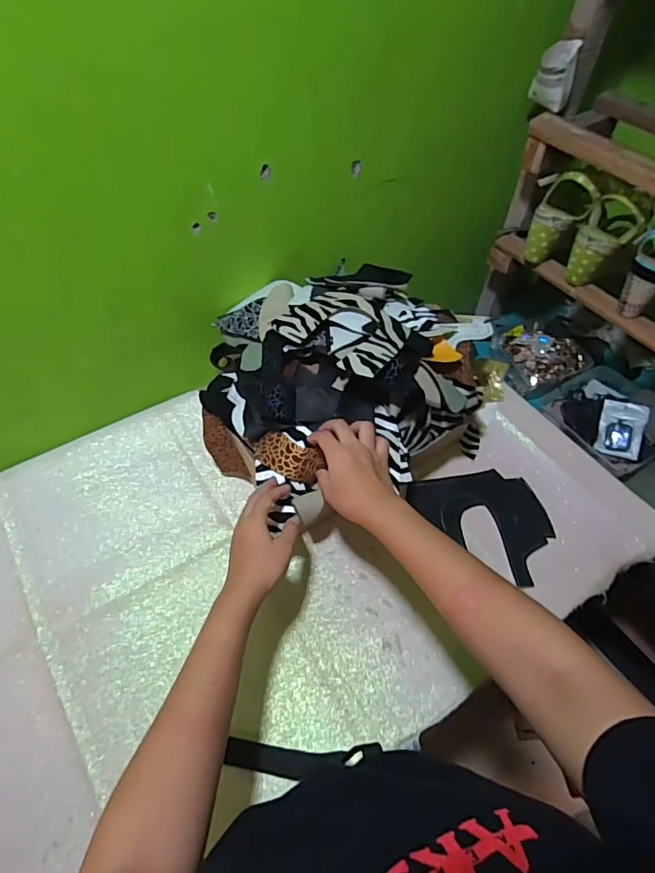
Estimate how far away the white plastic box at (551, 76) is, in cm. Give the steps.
Opposite edges: (577, 38), (551, 112)
Real size: about 11.8 cm
Size in the image = sqrt((577 - 551)^2 + (112 - 38)^2) = 78 px
Focal length: about 480 px
Depth = focal length * real size / size in the image = 480 * 11.8 / 78 = 72.6 cm
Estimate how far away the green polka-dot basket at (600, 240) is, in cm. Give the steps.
Opposite edges: (565, 278), (639, 209)
Real size: about 16.3 cm
Size in the image = sqrt((639 - 565)^2 + (278 - 209)^2) = 101 px
Depth = focal length * real size / size in the image = 480 * 16.3 / 101 = 77.5 cm
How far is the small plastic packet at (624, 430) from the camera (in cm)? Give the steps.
Opposite edges: (628, 402), (614, 458)
Real size: about 10.3 cm
Size in the image = sqrt((628 - 614)^2 + (458 - 402)^2) = 58 px
Depth = focal length * real size / size in the image = 480 * 10.3 / 58 = 85.2 cm
